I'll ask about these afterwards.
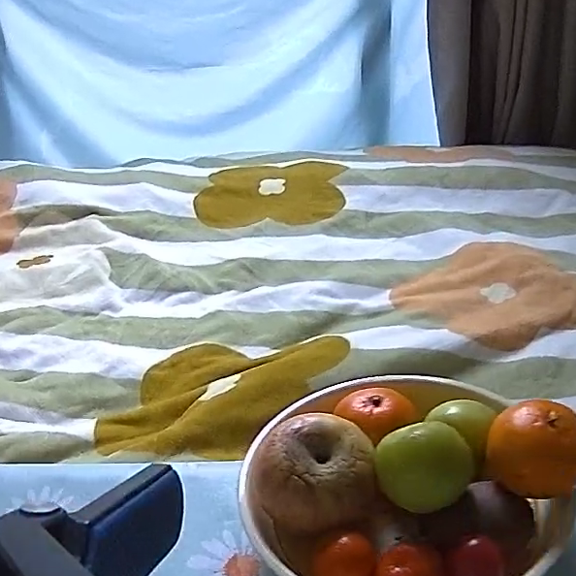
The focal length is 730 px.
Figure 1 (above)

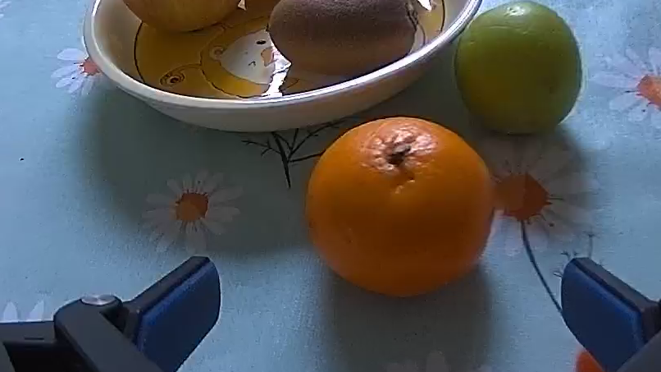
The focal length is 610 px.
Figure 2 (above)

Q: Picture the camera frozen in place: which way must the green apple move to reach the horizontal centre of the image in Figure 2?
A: Left
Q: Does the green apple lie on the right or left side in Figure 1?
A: Right
